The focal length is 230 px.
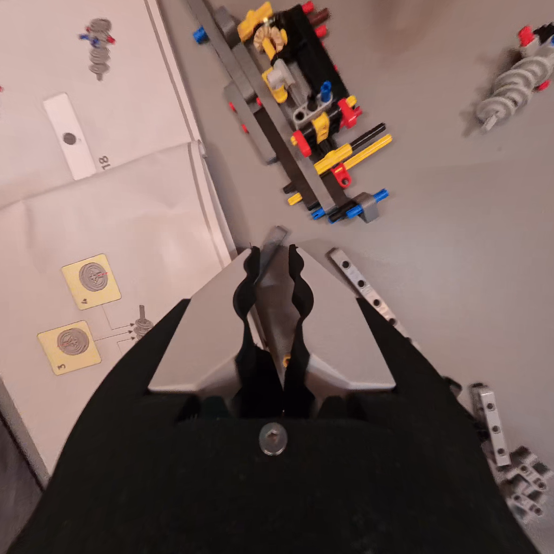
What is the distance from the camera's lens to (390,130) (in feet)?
0.49

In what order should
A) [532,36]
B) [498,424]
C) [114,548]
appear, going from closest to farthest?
[114,548] < [532,36] < [498,424]

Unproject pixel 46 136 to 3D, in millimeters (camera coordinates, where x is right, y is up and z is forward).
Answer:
(-157, 96, 158)

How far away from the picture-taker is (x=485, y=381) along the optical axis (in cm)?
15.8

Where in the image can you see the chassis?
(287,120)

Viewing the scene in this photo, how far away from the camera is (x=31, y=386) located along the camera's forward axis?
0.566 ft

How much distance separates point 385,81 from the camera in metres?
0.15

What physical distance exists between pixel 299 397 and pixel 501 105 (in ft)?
0.70

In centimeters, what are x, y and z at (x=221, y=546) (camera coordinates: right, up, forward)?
(-0.9, -4.3, 3.7)

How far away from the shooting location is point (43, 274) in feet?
0.53

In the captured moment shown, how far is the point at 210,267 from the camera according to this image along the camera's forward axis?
14.6cm

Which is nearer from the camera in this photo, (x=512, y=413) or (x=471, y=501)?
(x=471, y=501)

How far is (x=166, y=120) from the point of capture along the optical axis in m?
0.15

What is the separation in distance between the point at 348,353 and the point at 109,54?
0.752ft

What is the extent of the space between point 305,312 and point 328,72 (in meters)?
0.15

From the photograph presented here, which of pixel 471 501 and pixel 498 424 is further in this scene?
pixel 498 424

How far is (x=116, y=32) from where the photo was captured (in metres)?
0.15

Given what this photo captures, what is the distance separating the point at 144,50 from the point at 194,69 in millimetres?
33

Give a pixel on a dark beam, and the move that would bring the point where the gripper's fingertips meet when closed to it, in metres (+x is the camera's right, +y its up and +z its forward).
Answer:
[271, 248], offset (-0.004, 0.005, 0.004)
